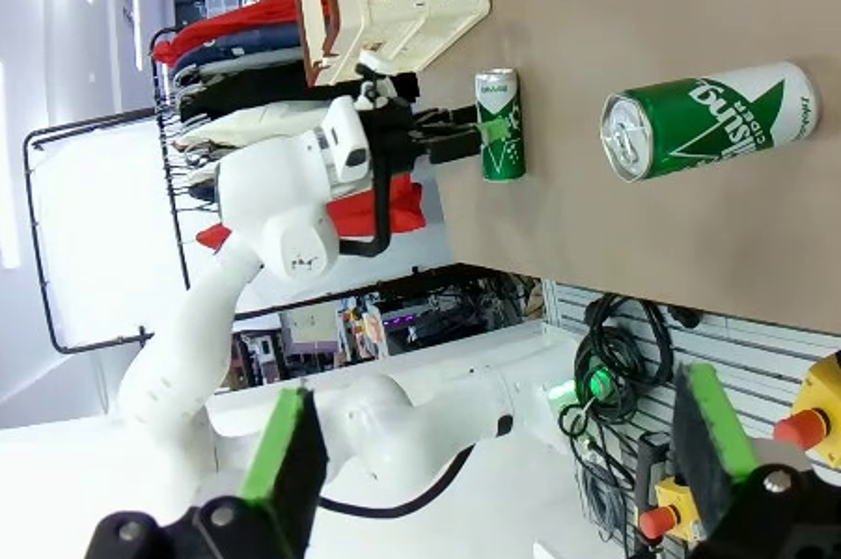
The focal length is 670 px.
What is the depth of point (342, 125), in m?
0.710
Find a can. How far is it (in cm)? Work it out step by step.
Location: (689, 123)
Opposite edges: (699, 78), (720, 161)
Size in the image = sqrt((720 - 699)^2 + (161 - 78)^2) = 86 px
Physical size: about 4.9 cm
Distance = focal length * physical size / size in the image = 670 * 4.9 / 86 = 38.2 cm
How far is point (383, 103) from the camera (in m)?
0.760
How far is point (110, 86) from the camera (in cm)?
512.9
